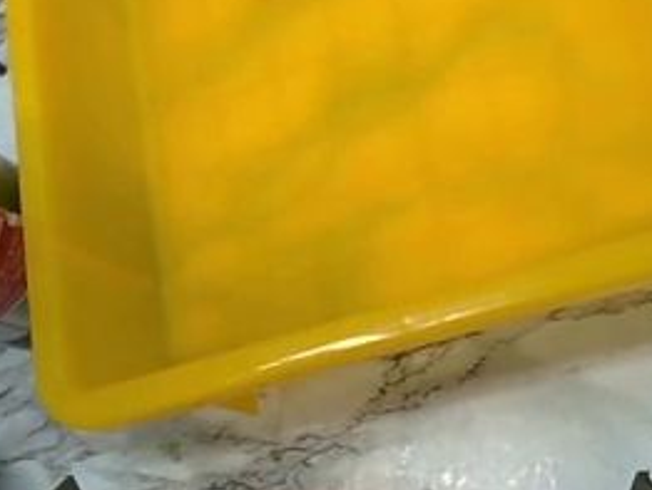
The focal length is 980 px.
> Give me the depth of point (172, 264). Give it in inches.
14.8in
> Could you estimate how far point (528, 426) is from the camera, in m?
0.305m
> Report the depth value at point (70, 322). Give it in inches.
12.6in
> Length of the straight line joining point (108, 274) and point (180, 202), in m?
0.050m
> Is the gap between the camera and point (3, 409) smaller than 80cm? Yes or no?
yes
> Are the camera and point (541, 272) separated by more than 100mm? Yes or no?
yes
